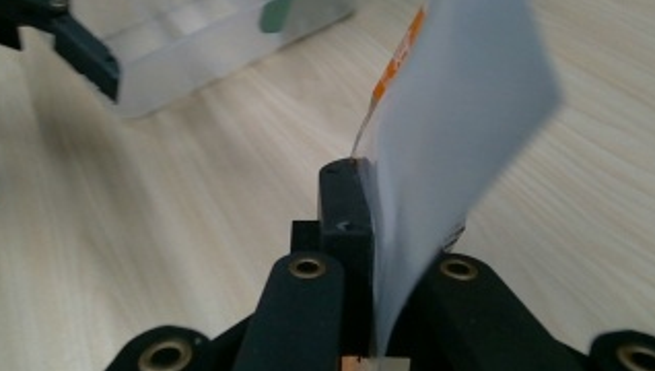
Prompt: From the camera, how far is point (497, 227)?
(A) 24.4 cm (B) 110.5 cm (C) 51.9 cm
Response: A

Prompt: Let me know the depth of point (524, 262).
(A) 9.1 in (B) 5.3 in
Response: A

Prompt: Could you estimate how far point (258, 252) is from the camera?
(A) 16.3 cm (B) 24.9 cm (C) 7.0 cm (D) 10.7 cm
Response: B

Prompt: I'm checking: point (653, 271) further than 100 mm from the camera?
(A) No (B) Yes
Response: B

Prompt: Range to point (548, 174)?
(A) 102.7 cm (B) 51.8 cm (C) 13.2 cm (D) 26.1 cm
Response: D

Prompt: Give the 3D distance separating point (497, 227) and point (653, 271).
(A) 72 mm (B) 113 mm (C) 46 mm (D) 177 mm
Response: A

